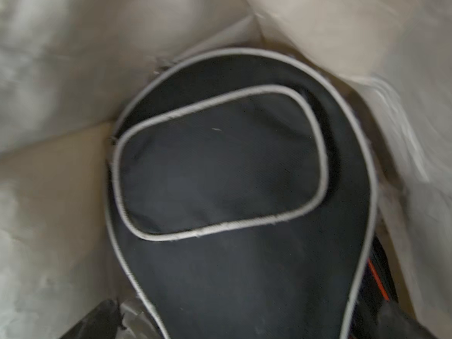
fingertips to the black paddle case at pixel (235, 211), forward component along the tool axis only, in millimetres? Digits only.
79
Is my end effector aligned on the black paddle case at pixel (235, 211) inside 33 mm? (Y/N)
Y.
